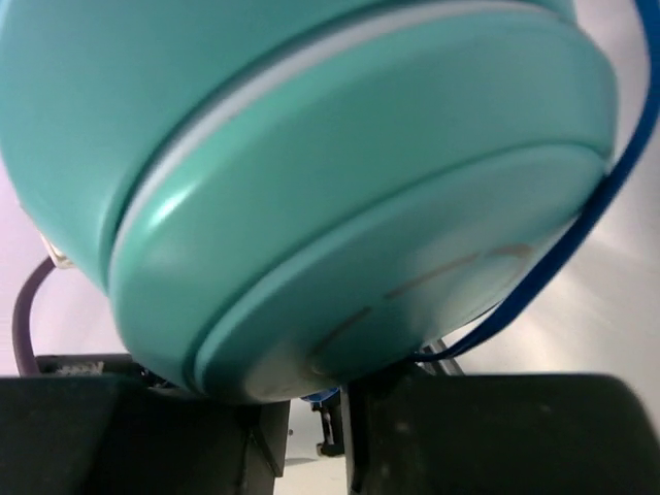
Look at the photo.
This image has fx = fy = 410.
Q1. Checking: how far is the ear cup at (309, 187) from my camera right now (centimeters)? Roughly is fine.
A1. approximately 4 centimeters

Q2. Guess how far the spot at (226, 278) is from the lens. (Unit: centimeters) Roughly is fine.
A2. approximately 5 centimeters

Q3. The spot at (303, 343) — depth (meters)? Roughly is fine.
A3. approximately 0.06 meters

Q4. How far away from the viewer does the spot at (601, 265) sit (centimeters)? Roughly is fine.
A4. approximately 16 centimeters

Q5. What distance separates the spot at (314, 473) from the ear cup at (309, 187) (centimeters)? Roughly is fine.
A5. approximately 74 centimeters

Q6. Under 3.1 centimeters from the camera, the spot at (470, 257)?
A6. nope

